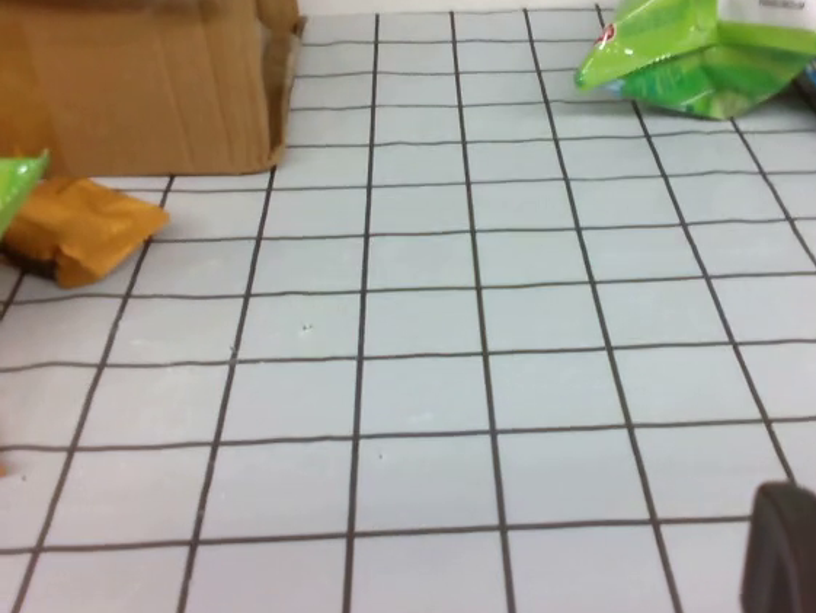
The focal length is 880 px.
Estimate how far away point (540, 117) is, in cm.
48.6
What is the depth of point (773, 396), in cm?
34.1
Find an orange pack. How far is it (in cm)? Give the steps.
Position in the image: (80, 227)
Edges: (54, 272), (112, 189)
Size in the image = sqrt((112 - 54)^2 + (272 - 189)^2) = 101 px
Actual size: about 4.4 cm
Depth = focal length * actual size / size in the image = 880 * 4.4 / 101 = 38.3 cm
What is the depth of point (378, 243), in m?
0.403
